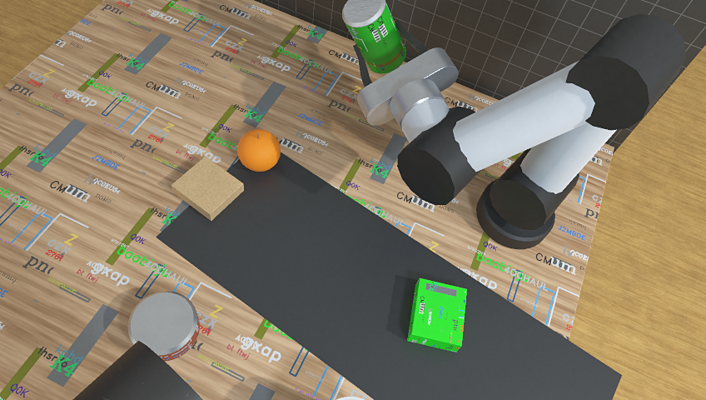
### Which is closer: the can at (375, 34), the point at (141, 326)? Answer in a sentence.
It's the point at (141, 326).

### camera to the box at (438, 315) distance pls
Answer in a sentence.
The camera is 75.7 centimeters from the box at (438, 315).

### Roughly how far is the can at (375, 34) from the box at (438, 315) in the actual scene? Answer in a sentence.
It comes to 40.8 centimeters.

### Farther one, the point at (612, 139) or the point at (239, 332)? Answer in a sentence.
The point at (612, 139) is the farther one.

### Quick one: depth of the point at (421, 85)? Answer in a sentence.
It's about 74.2 centimeters away.

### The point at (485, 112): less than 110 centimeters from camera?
yes

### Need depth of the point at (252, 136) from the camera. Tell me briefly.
Maybe 84.4 centimeters.

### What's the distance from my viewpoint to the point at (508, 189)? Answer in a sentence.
It's roughly 78.4 centimeters from the lens.

